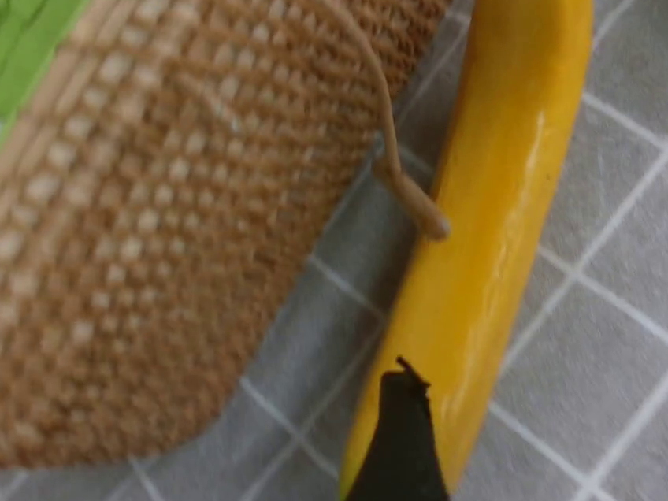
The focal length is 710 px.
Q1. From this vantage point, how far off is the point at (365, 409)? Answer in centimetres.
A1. around 20.4 cm

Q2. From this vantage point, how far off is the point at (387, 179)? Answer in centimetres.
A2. around 21.1 cm

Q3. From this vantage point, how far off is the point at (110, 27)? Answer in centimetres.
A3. around 13.6 cm

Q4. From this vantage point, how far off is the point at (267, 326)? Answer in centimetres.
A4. around 24.4 cm

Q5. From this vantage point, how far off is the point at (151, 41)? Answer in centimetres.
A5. around 13.9 cm

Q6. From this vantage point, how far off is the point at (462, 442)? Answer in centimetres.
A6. around 19.5 cm

